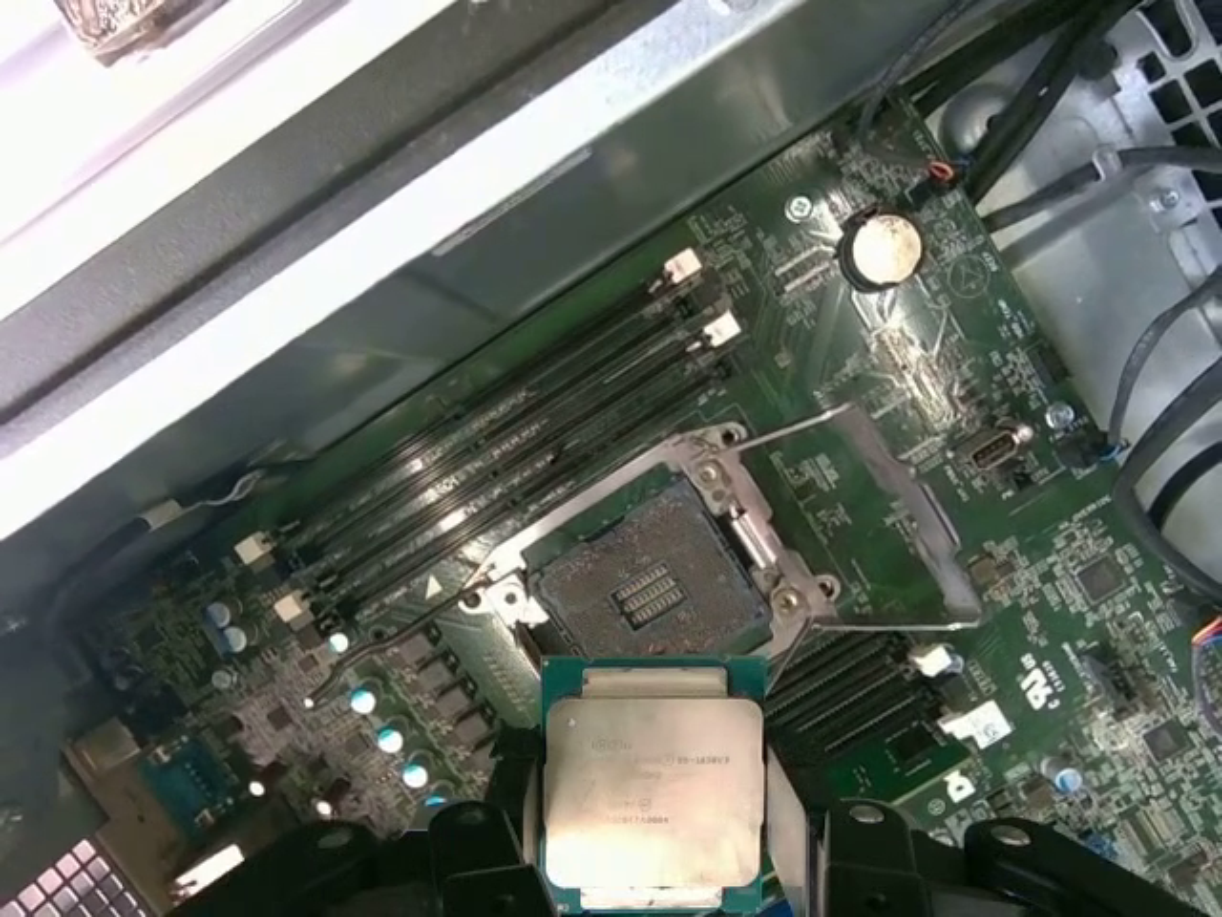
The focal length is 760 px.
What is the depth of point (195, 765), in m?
0.242
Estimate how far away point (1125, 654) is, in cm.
23.7
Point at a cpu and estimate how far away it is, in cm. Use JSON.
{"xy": [653, 774], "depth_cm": 14.8}
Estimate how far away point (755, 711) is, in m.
0.149
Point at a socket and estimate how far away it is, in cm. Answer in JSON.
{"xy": [650, 583], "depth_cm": 23.4}
